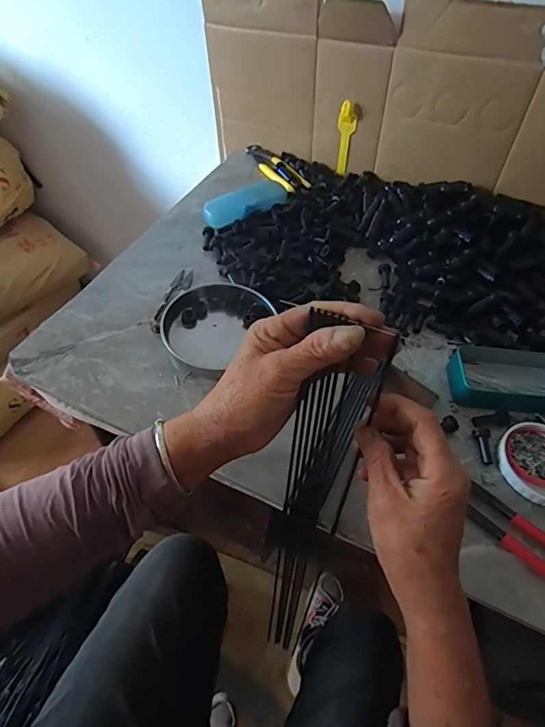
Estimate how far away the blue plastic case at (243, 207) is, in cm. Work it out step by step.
Edge pixels: (204, 219), (282, 186)
Physical span across the line of sight ≈ 13.7 cm
Span in the image = sqrt((282 - 204)^2 + (219 - 186)^2) = 85 px
Focal length ≈ 420 px
Distance = focal length * physical span / span in the image = 420 * 13.7 / 85 = 67.7 cm
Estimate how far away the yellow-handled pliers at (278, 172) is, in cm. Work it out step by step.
Edge pixels: (250, 145), (307, 189)
Physical span across the line of sight ≈ 13.0 cm
Span in the image = sqrt((307 - 250)^2 + (189 - 145)^2) = 72 px
Distance = focal length * physical span / span in the image = 420 * 13.0 / 72 = 75.8 cm
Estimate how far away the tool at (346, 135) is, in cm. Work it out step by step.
Edge pixels: (351, 101), (338, 174)
Physical span across the line of sight ≈ 12.9 cm
Span in the image = sqrt((351 - 338)^2 + (174 - 101)^2) = 74 px
Distance = focal length * physical span / span in the image = 420 * 12.9 / 74 = 73.2 cm
